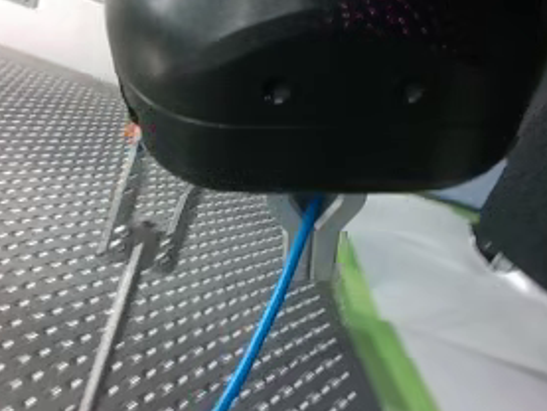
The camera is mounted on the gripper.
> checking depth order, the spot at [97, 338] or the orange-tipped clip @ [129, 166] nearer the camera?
the orange-tipped clip @ [129, 166]
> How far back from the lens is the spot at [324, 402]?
~38.9 centimetres
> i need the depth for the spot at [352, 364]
~44.1 centimetres
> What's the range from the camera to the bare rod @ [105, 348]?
~27.4 centimetres
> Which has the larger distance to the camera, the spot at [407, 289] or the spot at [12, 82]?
the spot at [12, 82]
